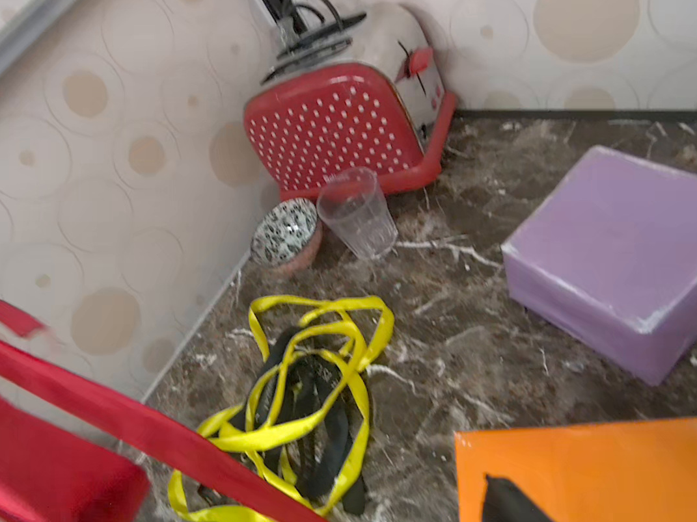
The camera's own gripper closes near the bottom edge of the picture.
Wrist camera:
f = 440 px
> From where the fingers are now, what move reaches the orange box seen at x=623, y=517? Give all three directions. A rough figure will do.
right by 0.17 meters; down by 0.13 meters; forward by 0.09 meters
